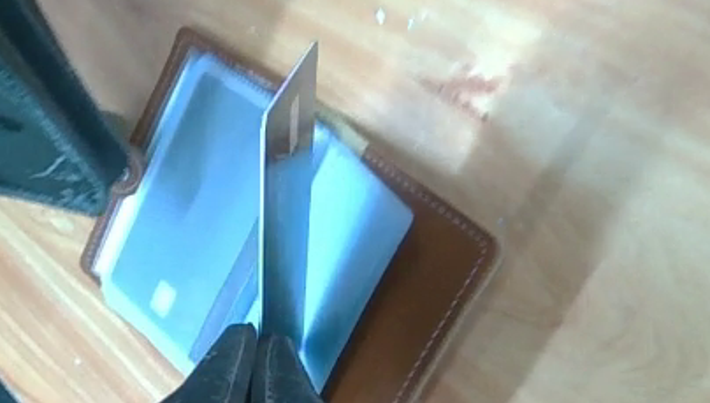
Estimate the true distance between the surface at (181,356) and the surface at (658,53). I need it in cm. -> Approx. 17.1 cm.
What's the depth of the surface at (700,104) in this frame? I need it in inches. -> Approx. 7.6 in.
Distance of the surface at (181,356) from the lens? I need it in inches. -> Approx. 10.0 in.
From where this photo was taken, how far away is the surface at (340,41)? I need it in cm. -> Approx. 24.2 cm.
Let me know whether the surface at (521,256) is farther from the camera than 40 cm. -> Nope.
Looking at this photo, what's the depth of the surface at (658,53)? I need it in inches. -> Approx. 7.8 in.
